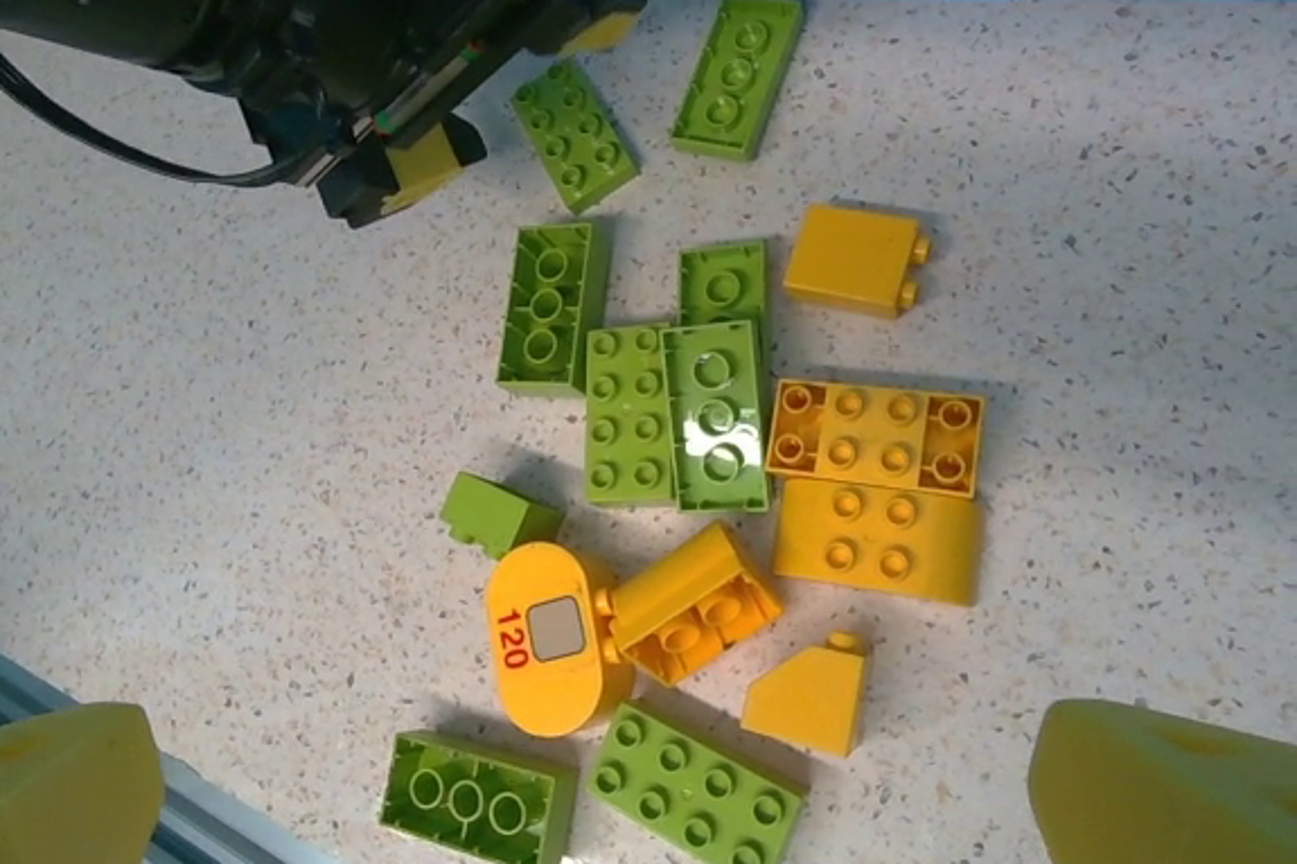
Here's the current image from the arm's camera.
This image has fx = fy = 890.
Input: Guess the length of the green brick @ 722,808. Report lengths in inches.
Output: 2.5 inches
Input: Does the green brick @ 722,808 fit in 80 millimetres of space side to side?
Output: yes
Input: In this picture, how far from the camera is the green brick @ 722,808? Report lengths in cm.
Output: 26.9 centimetres
